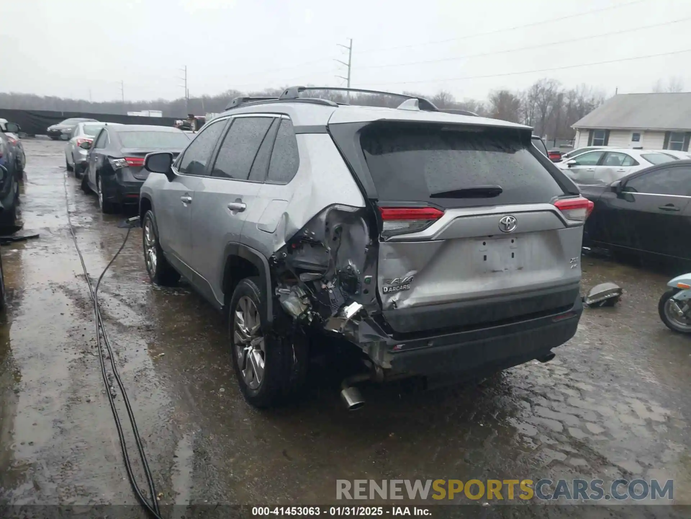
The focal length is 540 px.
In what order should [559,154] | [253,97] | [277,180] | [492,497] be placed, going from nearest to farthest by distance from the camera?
[492,497]
[277,180]
[253,97]
[559,154]

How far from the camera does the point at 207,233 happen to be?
13.7 ft

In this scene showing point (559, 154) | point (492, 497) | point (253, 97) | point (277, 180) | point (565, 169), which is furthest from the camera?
point (565, 169)

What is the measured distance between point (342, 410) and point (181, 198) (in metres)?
2.43

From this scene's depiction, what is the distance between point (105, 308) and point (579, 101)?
77.1 metres

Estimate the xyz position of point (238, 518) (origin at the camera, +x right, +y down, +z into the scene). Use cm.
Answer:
(-52, 126, 264)

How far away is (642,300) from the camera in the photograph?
20.7ft

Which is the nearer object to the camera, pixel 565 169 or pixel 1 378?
pixel 1 378

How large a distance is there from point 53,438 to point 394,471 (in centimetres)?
201

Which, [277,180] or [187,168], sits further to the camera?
[187,168]

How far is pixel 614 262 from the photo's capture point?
8.09 meters

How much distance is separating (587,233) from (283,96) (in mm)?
5746

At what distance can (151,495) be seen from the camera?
2.76m

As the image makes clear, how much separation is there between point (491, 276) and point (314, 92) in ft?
6.63

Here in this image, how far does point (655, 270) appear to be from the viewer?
25.0 feet

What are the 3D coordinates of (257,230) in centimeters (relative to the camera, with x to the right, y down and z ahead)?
(-54, -18, 336)

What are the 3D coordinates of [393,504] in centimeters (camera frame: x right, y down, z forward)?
(25, 126, 280)

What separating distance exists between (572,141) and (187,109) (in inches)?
1556

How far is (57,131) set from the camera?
3438cm

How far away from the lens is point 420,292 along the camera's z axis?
110 inches

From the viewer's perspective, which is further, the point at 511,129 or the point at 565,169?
the point at 565,169

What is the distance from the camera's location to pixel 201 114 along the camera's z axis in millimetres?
49906

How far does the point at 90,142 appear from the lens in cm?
1441
